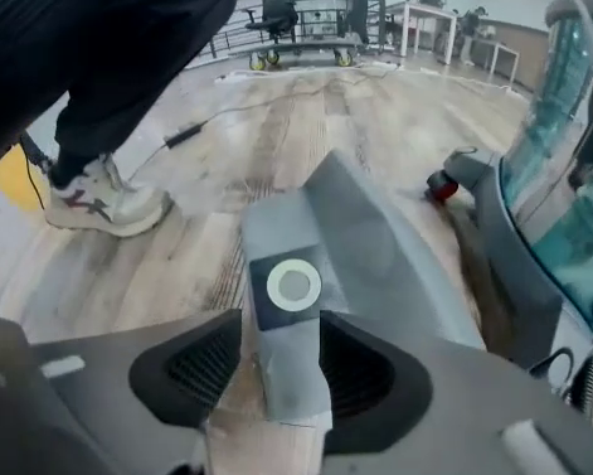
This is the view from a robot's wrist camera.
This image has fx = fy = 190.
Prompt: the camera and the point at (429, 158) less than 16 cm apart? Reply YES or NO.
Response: NO

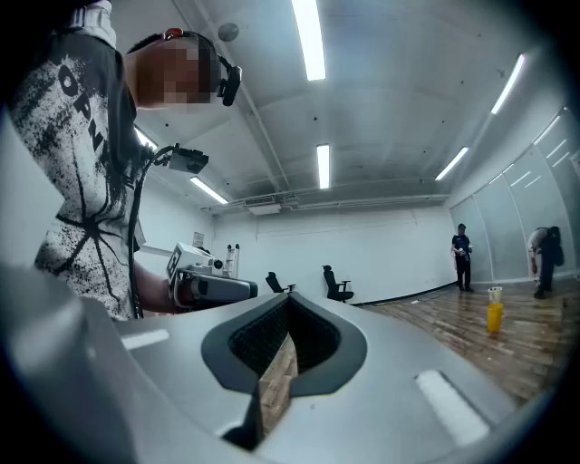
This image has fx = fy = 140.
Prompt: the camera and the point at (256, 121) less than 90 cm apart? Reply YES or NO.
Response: NO

